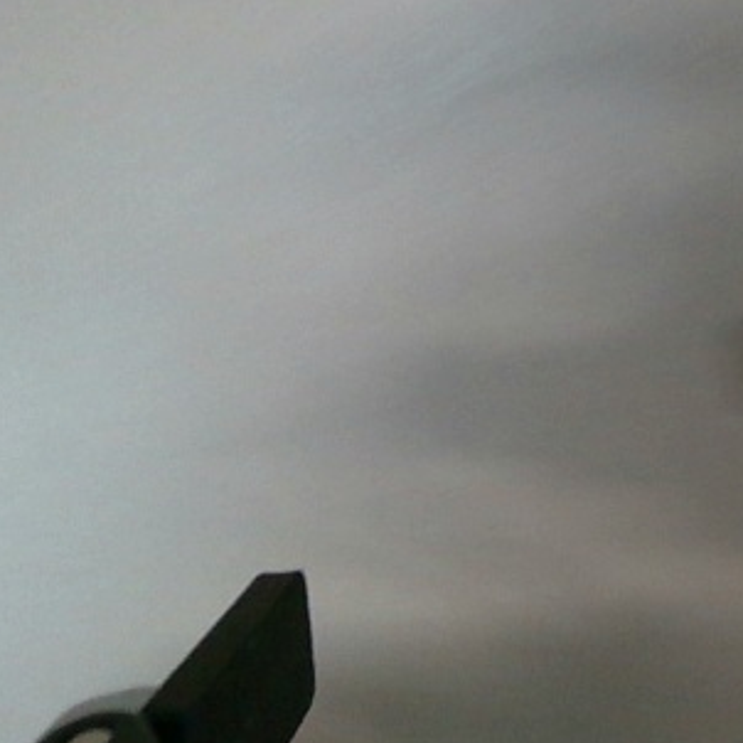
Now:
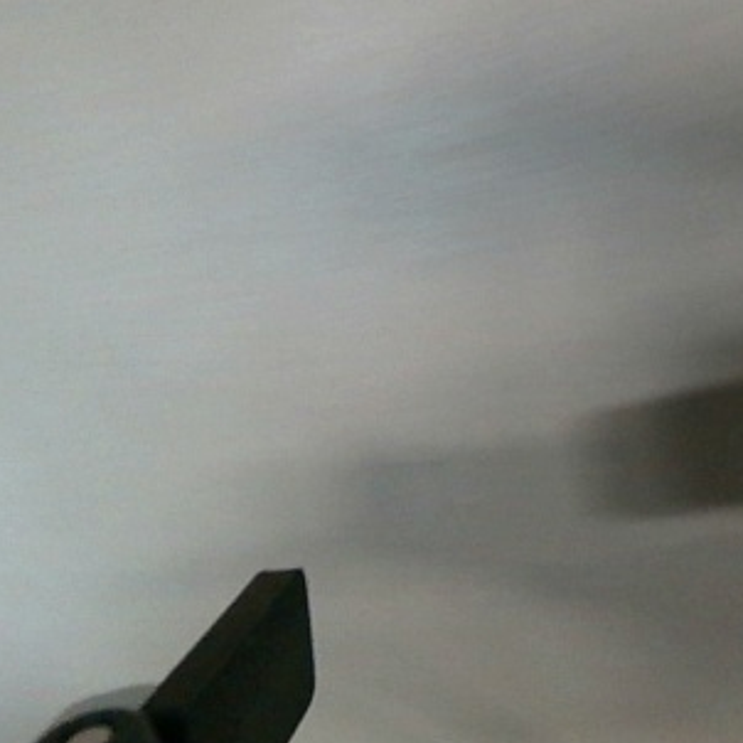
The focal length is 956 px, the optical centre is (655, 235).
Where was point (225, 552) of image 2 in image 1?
[633, 340]
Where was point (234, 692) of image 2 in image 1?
on the gripper
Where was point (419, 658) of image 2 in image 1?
out of view
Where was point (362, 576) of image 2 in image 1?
out of view
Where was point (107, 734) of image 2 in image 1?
on the gripper
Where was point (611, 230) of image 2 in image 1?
out of view
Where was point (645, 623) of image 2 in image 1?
out of view
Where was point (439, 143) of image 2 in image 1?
out of view
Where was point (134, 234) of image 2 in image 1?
out of view
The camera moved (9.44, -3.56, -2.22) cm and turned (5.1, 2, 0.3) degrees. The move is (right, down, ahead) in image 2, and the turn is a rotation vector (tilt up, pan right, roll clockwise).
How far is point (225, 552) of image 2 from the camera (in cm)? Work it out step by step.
In image 1: (633, 340)
Lens distortion: small
Without the rotation = (633, 340) rotated by (-5.1, -2, -0.3) degrees = (600, 428)
Parallax in x = 600 - 225 = 375 px
Pixels from centre = 600 - 655 = -55 px
Depth = (focal length * move right - pixels from centre * move ahead) / parallax = (956 * 9.44 - (-55) * (-2.22)) / 375 = (9024.64 - 122.1) / 375 = 8902.54 / 375 = 23.7 cm
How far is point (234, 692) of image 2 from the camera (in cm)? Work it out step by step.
In image 1: it moves with the camera, so can't triangulate
Estimated depth ≈ 12.2 cm
